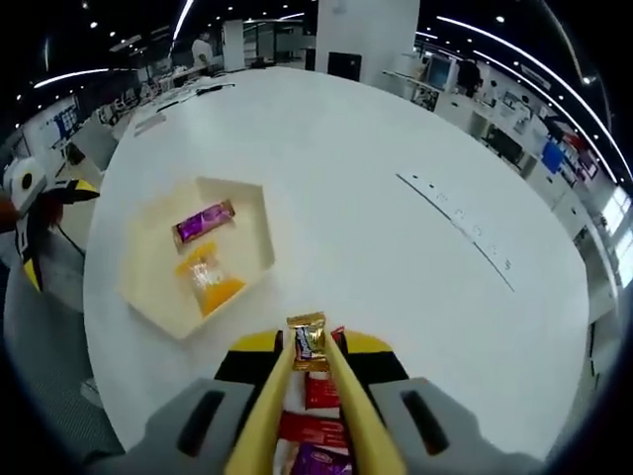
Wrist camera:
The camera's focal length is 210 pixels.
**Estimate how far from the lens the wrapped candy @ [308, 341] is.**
4.7 in

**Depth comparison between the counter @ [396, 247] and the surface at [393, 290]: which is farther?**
the counter @ [396, 247]

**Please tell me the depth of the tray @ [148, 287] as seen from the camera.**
7.4 in

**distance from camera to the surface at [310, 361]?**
4.5 in

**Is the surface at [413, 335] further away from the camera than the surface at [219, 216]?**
nope

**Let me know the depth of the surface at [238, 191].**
10.1 in

